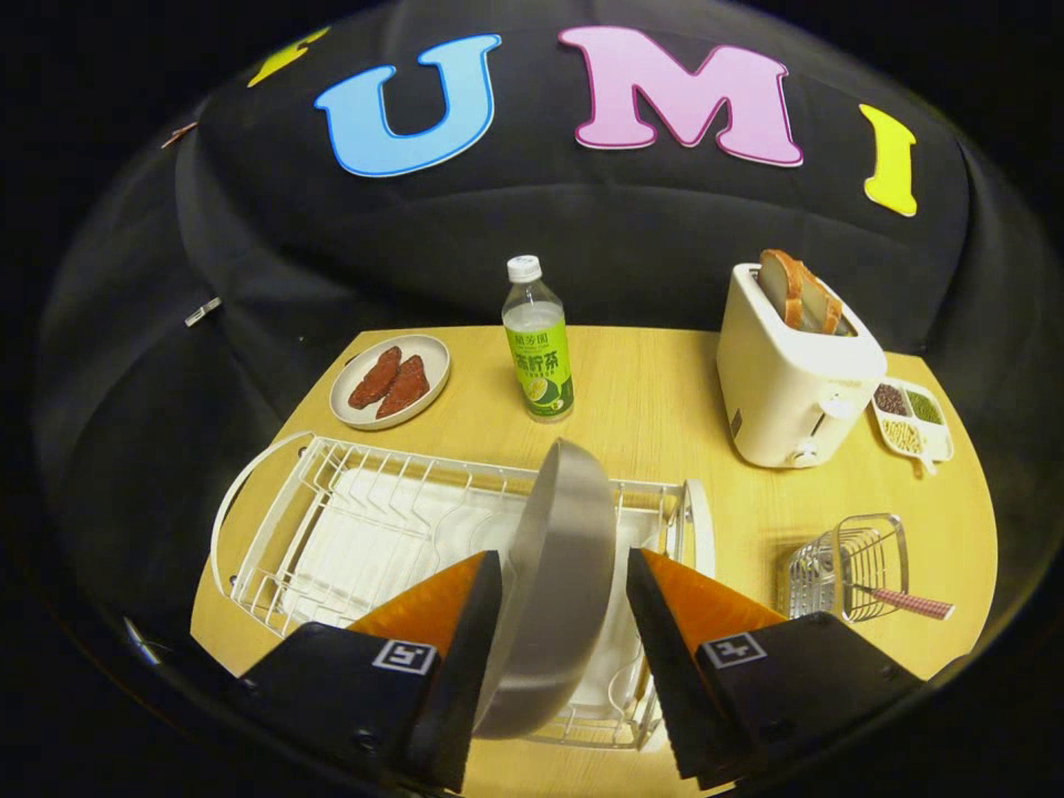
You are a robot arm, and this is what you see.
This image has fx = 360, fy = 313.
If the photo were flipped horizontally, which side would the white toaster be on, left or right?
left
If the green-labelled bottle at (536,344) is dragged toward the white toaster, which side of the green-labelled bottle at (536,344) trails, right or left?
left
